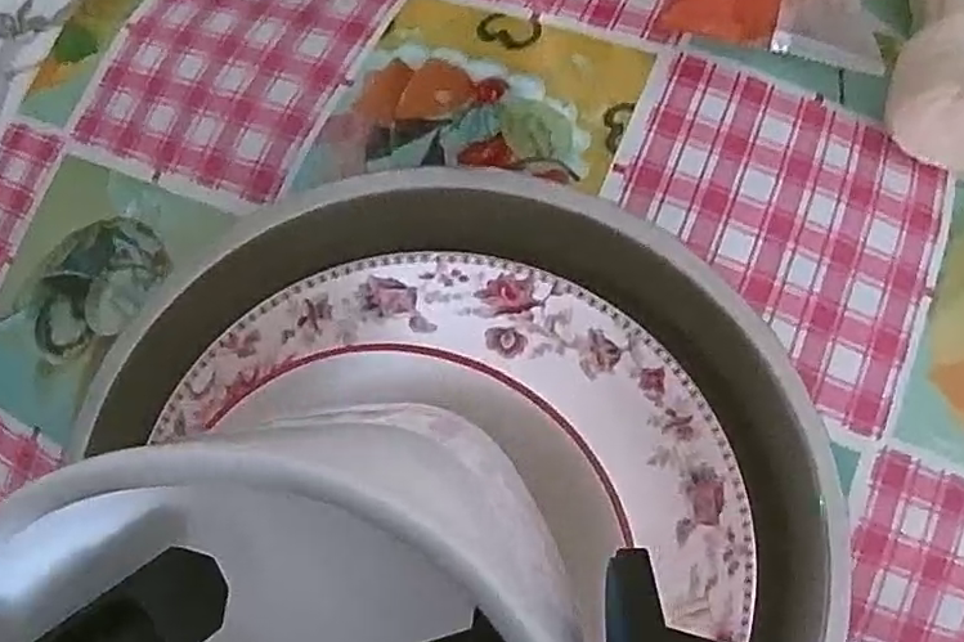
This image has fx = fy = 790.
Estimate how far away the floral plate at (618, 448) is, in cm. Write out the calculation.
Physical size ≈ 16.2 cm
Edge pixels: (262, 304), (754, 586)
Apparent size = √((754 − 262)² + (586 − 304)²) = 567 px
Depth = focal length × physical size ÷ apparent size = 790 × 16.2 ÷ 567 = 22.6 cm
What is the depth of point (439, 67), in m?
0.306
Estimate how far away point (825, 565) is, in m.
0.207
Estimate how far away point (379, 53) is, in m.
0.309
